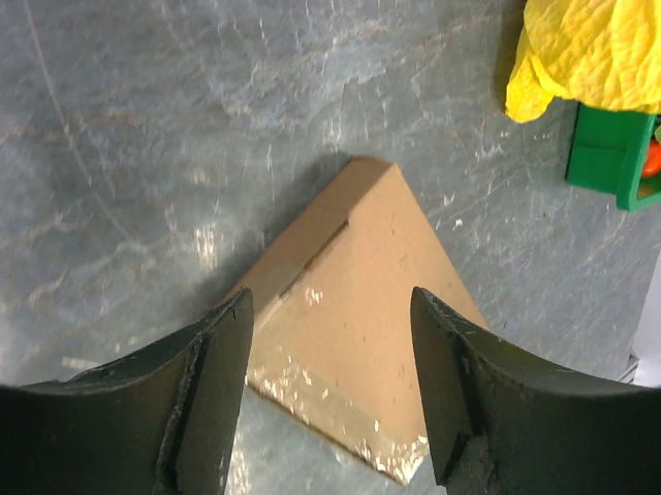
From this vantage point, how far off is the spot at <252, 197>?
20.1 cm
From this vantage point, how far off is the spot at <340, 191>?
21.5 cm
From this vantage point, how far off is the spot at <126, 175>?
16.6 cm
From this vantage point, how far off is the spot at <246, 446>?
24.4 cm
